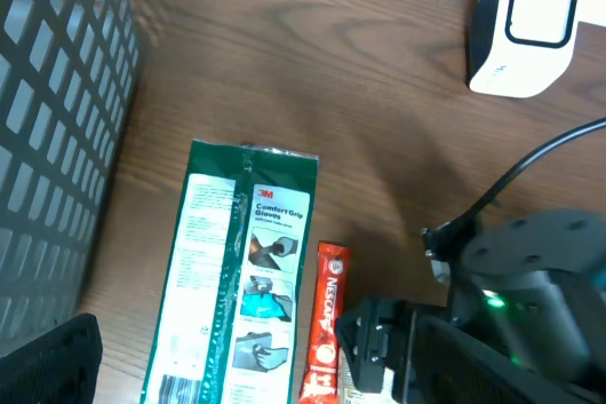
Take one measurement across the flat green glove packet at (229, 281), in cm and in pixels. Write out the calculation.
Physical size ≈ 13.1 cm
Endpoints: (167, 274), (299, 289)
Size in pixels = √((299 − 167)² + (289 − 274)²) = 133 px
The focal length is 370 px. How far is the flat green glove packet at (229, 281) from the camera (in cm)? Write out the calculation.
Distance from the camera = focal length × physical size / size in pixels = 370 × 13.1 / 133 = 36.4 cm
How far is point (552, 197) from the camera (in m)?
0.42
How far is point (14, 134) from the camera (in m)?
0.18
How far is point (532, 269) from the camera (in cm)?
15.6
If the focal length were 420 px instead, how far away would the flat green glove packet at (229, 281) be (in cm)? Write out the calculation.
Distance from the camera = focal length × physical size / size in pixels = 420 × 13.1 / 133 = 41.4 cm
